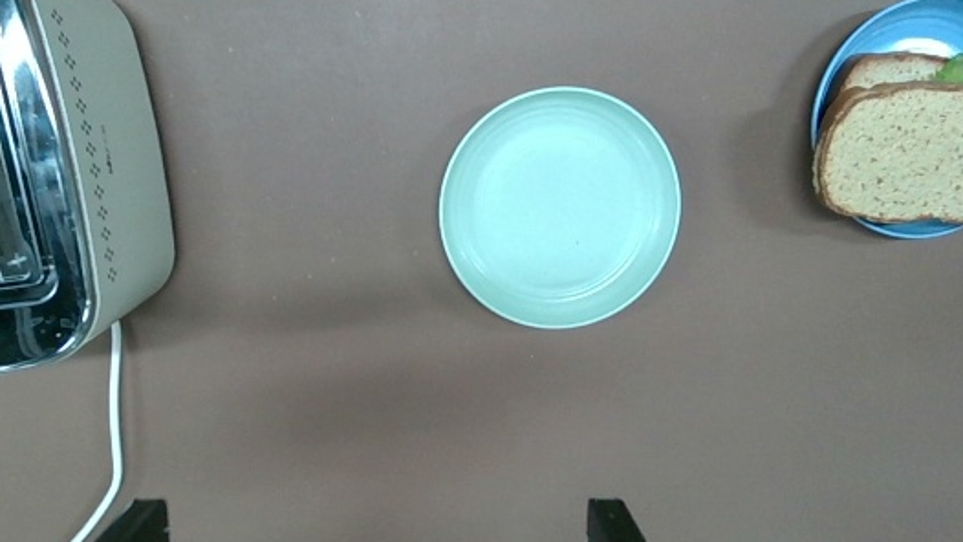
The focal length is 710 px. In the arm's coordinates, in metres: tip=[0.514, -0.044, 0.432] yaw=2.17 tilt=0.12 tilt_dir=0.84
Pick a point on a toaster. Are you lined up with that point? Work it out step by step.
Toaster: at (2, 209)
Spot straight below the gripper: (398, 213)
Gap right in the image ≈ -0.236 m
Gap up in the image ≈ 0.034 m
Image right, in the arm's axes = (cos(yaw), sin(yaw)) = (cos(2.17), sin(2.17)) = (-0.564, 0.826)
Image up, in the arm's axes = (-sin(yaw), cos(yaw)) = (-0.826, -0.564)
Move = gap right * image right + gap up * image up = -0.236 * (-0.564, 0.826) + 0.034 * (-0.826, -0.564) = (0.105, -0.214) m
Target = tip + move = (0.514, -0.044) + (0.105, -0.214) = (0.619, -0.258) m
Length of the move = sqrt(0.105^2 + (-0.214)^2) = 0.238 m
Lined up (within 0.02 m)? 0.238 >= 0.02, so no
